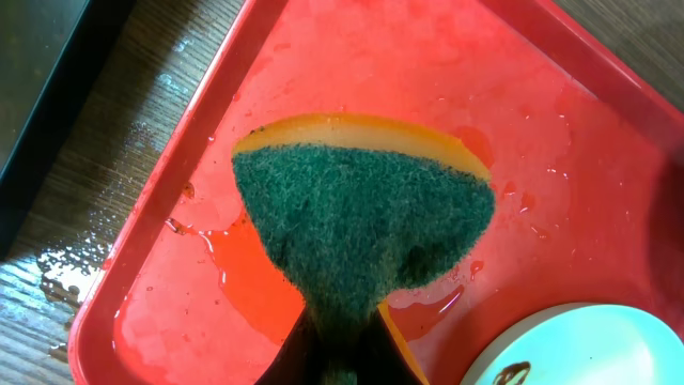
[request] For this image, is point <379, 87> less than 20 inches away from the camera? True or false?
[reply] True
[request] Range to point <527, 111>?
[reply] In this image, the depth of point <527, 111> is roughly 8 inches.
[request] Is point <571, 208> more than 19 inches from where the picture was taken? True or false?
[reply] False
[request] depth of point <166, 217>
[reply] Looking through the camera, point <166, 217> is about 7 inches away.
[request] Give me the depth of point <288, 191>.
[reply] The distance between the lens and point <288, 191> is 3 inches.
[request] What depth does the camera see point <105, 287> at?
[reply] From the viewpoint of this photo, point <105, 287> is 6 inches away.
